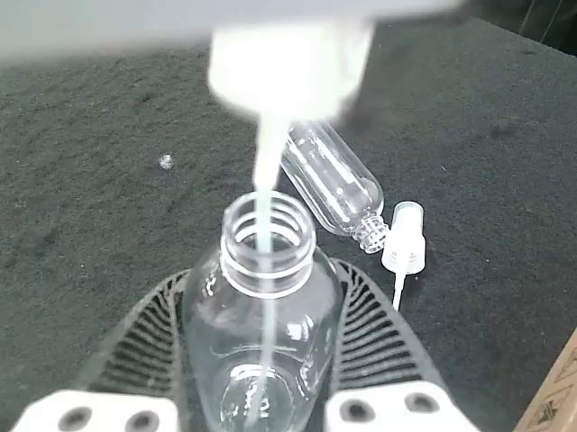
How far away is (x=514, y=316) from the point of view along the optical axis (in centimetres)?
21.5

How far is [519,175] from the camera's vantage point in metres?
0.268

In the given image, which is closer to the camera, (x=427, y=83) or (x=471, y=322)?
(x=471, y=322)

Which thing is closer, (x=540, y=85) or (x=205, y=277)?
(x=205, y=277)

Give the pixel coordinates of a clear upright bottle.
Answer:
(266,315)

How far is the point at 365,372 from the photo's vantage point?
3.42 inches

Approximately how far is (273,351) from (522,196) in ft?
0.712

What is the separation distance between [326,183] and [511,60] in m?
0.211

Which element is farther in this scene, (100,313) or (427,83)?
(427,83)

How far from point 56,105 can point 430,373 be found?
1.097ft

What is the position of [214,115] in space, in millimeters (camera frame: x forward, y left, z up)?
(306, 52, 72)

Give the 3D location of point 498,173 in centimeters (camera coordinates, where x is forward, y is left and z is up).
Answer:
(26.9, -14.0, 2.5)

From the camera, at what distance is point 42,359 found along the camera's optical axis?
21.2 cm

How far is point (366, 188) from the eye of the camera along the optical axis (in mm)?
233

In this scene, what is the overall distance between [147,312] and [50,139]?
249 mm

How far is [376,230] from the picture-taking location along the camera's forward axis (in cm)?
23.1

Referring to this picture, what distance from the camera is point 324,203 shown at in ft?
0.809

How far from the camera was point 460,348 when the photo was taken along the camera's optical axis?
207 millimetres
